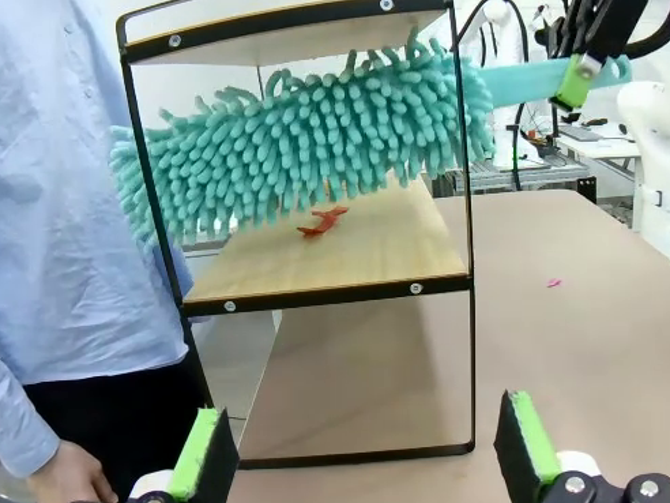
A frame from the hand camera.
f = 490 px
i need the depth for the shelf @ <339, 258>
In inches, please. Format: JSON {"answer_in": 14.8}
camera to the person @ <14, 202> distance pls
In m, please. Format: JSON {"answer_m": 0.397}
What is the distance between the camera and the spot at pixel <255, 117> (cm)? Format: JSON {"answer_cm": 33.4}
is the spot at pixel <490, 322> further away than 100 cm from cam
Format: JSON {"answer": false}
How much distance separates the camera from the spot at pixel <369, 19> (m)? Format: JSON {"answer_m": 0.273}
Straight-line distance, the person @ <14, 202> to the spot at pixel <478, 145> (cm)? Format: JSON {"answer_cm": 40.9}
